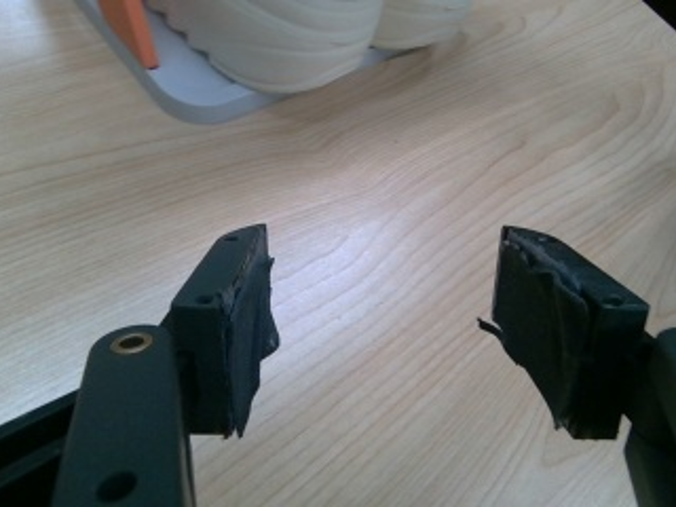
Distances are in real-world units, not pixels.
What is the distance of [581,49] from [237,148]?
0.329 meters

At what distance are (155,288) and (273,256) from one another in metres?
0.049

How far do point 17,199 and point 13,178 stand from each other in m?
0.010

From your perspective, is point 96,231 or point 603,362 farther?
point 96,231

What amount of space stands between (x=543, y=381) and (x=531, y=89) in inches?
11.93

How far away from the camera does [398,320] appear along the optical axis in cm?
20.3

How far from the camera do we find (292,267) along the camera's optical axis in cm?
19.8

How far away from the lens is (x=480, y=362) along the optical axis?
206mm

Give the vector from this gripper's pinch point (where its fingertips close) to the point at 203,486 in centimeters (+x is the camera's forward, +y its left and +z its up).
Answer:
(3.7, 5.4, -7.4)

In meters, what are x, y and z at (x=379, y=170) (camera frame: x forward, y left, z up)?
(0.243, -0.022, 0.044)

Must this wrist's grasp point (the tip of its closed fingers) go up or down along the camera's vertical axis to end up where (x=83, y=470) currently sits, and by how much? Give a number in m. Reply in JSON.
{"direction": "down", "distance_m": 0.021}

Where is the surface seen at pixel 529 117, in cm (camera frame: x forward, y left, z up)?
(31.3, -13.1, 9.3)

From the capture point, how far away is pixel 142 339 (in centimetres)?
7.1

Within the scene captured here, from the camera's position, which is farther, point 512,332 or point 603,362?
point 512,332

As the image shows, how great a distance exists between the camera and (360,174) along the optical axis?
237 millimetres

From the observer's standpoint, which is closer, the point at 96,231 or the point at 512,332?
the point at 512,332

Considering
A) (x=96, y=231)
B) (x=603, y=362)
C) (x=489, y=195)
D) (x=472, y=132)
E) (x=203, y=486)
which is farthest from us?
(x=472, y=132)

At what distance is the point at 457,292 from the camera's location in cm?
22.1

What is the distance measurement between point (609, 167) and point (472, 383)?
0.681 feet

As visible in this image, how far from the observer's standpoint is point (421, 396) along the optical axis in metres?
0.189

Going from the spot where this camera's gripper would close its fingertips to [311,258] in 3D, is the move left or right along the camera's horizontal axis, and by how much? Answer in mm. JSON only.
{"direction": "left", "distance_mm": 22}

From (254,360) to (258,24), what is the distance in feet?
0.531

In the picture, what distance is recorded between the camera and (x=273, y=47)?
20.3 cm

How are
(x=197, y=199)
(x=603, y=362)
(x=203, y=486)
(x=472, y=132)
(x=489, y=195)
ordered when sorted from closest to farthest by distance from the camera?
(x=603, y=362) < (x=203, y=486) < (x=197, y=199) < (x=489, y=195) < (x=472, y=132)

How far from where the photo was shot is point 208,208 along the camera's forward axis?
7.84 inches

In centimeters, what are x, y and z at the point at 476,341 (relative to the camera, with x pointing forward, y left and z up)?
(21.1, -6.4, -4.0)

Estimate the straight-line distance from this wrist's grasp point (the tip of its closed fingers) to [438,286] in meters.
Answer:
0.115
